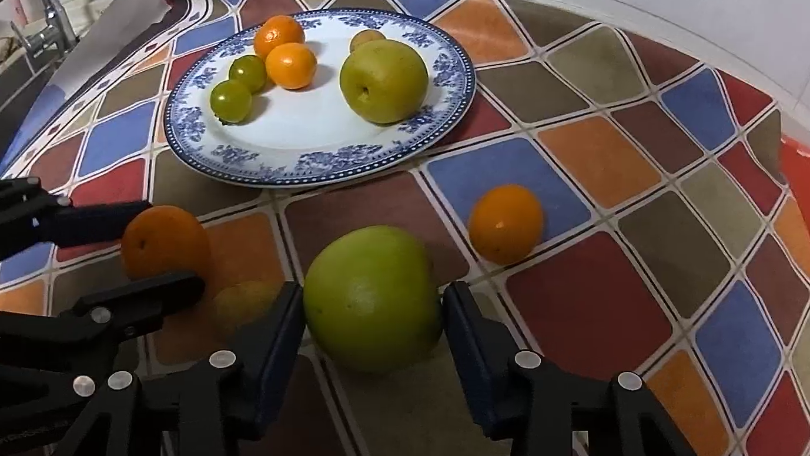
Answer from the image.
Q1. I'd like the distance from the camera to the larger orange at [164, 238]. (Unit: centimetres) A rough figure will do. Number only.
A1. 13

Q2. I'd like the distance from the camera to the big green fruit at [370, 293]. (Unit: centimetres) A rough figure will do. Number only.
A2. 10

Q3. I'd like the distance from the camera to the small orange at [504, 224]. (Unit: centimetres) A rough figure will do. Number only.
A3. 14

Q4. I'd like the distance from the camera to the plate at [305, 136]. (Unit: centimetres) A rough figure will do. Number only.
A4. 21

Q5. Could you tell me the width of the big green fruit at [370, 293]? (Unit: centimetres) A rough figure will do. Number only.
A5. 4

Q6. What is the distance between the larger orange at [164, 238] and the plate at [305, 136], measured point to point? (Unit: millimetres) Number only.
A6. 105

